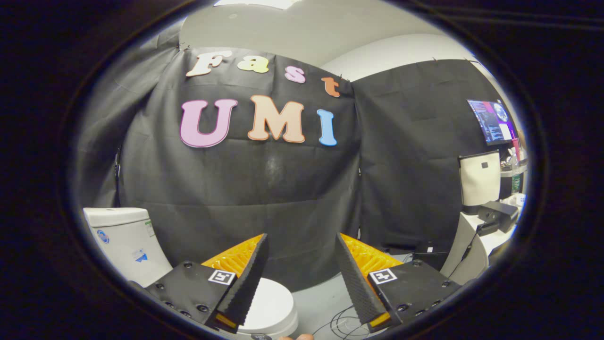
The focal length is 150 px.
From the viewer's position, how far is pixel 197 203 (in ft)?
1.914

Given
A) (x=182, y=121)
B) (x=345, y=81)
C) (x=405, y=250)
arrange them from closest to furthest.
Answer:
(x=182, y=121)
(x=405, y=250)
(x=345, y=81)

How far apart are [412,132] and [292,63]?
3.823 ft

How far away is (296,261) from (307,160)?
698 mm

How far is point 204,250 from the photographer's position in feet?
1.823

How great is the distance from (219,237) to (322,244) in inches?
24.58

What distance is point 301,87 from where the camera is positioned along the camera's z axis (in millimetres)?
955

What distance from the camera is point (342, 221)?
987mm

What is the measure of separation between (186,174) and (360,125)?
145.2 cm

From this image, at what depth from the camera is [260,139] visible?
29.65 inches

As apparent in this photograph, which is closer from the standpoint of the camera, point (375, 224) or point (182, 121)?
point (182, 121)

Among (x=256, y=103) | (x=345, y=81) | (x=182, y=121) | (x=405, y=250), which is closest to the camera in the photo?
(x=182, y=121)

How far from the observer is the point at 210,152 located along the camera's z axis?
63.7 centimetres

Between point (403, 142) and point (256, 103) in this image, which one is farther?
point (403, 142)

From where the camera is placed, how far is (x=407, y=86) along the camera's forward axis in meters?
0.926

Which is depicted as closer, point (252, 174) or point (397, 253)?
point (252, 174)

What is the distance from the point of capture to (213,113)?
64.0 cm

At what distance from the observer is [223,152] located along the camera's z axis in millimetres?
671

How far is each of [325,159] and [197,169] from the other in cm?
74.8

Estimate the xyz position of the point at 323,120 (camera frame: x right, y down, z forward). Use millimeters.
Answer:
(131, -441, 999)

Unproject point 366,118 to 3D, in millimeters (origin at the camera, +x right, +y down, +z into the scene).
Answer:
(587, -635, 1297)

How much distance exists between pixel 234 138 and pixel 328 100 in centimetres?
82.4

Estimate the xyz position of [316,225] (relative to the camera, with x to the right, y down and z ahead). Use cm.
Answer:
(7.0, 34.4, 89.8)
